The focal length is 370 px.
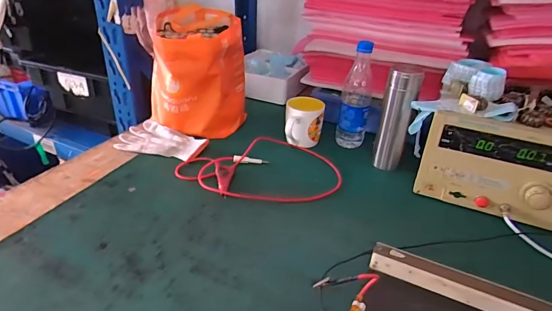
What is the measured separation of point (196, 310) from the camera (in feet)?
1.497

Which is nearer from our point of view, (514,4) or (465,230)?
(465,230)

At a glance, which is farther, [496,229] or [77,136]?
[77,136]

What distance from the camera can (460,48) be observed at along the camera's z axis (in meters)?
0.842

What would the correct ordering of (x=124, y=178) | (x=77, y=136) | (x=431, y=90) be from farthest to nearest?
(x=77, y=136) > (x=431, y=90) > (x=124, y=178)

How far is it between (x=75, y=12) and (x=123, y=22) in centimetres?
58.4

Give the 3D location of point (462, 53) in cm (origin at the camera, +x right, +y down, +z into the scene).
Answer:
(42.4, -23.1, 84.5)

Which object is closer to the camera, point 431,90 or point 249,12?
point 431,90

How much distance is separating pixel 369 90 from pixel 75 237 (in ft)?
1.994

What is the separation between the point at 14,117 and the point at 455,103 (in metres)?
1.265

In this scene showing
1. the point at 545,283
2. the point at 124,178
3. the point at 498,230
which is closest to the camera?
the point at 545,283

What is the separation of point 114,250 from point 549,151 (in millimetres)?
659

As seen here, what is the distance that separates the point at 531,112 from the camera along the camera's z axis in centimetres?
59.5

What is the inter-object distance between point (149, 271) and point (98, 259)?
78 mm

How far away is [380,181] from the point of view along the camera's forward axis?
0.748 m

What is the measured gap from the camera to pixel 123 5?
2.590ft

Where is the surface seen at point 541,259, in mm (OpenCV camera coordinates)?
(393, 153, 550)

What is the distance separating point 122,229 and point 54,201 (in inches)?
5.89

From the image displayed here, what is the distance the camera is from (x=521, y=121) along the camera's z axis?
1.932ft

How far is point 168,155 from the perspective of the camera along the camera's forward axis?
758 mm

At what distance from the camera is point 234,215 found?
0.607 metres

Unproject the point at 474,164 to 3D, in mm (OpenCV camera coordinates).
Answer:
(333, 15, 624)

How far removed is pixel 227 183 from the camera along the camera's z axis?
682 millimetres
